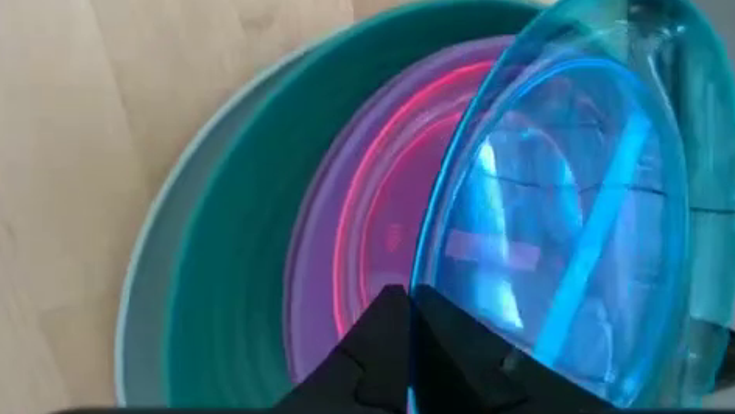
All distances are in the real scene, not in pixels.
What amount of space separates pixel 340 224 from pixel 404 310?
0.249 ft

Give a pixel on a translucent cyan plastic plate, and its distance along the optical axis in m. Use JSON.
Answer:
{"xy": [603, 199], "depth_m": 0.145}

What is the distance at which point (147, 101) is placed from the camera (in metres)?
0.173

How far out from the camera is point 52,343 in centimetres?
17.0

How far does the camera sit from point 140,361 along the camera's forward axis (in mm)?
167

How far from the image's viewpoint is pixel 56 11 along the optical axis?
0.520ft

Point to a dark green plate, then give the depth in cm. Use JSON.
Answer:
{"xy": [246, 326], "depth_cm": 16.7}

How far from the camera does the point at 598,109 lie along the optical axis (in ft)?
0.463

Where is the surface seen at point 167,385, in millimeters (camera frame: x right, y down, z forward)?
(-60, 54, 149)

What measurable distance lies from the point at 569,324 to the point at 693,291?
60 mm

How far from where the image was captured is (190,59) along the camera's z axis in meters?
0.178

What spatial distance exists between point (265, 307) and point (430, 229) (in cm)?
7.8

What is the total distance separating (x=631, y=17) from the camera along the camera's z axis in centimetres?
14.0

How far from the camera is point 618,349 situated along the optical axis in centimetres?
15.3

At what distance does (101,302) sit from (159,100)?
7.4cm

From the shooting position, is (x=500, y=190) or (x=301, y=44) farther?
(x=301, y=44)

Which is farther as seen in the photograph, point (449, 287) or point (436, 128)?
point (436, 128)

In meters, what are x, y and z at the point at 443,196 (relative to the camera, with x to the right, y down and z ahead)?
(0.018, -0.002, 0.119)

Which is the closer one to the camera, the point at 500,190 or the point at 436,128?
the point at 500,190
